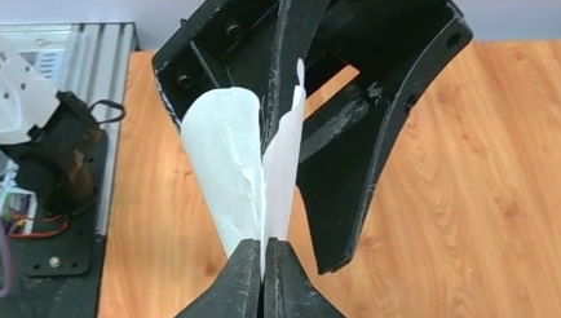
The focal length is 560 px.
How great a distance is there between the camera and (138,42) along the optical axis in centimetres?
85.5

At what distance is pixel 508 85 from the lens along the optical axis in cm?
77.3

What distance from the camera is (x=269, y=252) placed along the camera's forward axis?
0.13 meters

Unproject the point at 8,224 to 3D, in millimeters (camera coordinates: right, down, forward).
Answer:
(-304, 73, 605)

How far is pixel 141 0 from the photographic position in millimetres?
803

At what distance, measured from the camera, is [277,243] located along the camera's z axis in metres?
0.14

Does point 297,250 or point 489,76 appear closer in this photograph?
point 297,250

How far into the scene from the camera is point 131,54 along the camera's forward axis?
79.4cm

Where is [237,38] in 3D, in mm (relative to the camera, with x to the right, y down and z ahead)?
(-17, -46, 216)

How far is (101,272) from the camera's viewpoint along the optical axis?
583mm

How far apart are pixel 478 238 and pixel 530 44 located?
1.165 ft

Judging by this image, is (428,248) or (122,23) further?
(122,23)

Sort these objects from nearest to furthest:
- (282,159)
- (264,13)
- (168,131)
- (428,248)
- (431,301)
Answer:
(282,159), (264,13), (431,301), (428,248), (168,131)

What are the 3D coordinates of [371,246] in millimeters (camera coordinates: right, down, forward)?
(101, 97, 614)

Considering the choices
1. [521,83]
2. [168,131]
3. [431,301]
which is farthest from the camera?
[521,83]

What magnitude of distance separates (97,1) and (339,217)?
2.225 feet

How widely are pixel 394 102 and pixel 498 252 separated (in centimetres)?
43.7

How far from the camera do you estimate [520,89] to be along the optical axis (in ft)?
2.52

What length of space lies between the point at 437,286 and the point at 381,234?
0.08 meters

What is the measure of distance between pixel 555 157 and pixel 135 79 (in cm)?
55.5

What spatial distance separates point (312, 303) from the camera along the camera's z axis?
3.87 inches

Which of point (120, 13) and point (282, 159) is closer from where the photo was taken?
point (282, 159)

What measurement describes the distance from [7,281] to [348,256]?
45.4cm
